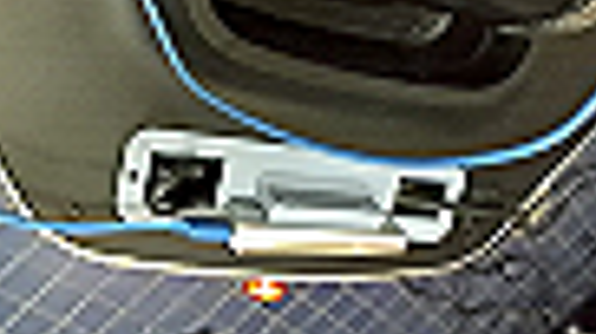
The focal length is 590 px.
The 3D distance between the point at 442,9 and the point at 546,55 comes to one hundred thirty-one millimetres.
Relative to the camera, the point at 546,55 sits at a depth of three hundred seventy-five millimetres.
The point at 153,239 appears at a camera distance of three hundred twenty-two millimetres.
